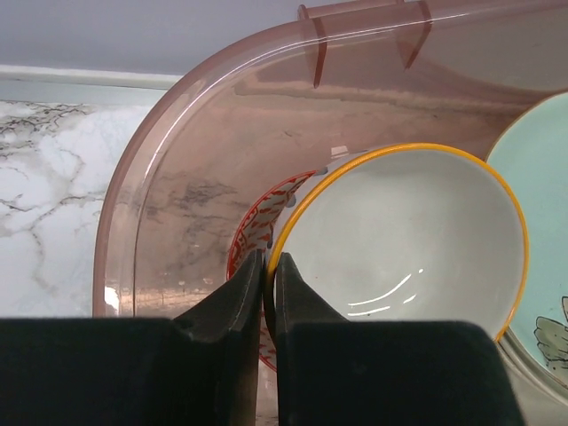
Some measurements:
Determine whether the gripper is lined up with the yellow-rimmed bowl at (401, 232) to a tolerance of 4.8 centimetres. No
